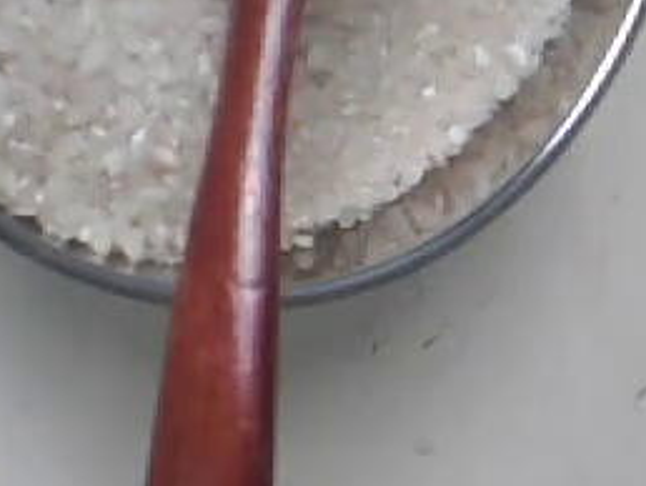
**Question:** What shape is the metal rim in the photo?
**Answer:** The rim is curved, like part of a circle.

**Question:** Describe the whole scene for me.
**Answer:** A round metal container holds a lot of small, whitish grains that look like rice. A glossy reddish-brown handle lies across it and over its rim. The container sits on a plain, light grey surface with a few small dark specks.

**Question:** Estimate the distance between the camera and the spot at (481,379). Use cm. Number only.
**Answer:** 28.4

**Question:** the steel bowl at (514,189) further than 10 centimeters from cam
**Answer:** Yes

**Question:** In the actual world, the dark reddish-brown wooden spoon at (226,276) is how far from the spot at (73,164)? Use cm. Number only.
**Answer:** 5.9

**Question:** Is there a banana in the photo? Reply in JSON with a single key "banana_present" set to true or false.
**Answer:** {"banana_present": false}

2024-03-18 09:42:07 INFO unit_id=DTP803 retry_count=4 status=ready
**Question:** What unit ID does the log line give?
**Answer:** DTP803

